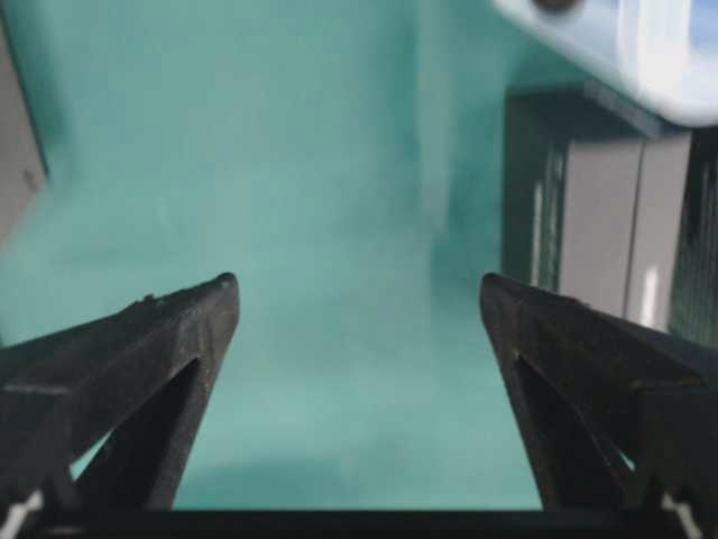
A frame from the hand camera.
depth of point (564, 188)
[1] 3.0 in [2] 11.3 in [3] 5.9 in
[2] 11.3 in
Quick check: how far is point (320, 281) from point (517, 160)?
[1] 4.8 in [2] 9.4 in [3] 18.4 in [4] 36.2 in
[1] 4.8 in
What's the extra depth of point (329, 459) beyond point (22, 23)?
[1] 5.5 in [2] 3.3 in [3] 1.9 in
[1] 5.5 in
